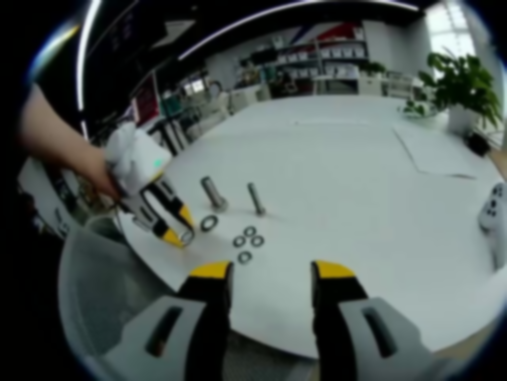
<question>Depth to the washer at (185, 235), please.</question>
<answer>Close to 27.1 cm.</answer>
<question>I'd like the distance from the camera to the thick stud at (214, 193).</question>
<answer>Around 28.2 cm.</answer>
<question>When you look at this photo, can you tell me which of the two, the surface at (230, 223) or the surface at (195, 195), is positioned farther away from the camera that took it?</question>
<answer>The surface at (195, 195) is farther.</answer>
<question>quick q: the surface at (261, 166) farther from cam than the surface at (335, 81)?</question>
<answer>nope</answer>
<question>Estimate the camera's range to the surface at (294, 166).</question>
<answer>Depth: 35.1 cm.</answer>
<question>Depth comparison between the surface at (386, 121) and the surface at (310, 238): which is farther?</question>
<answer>the surface at (386, 121)</answer>
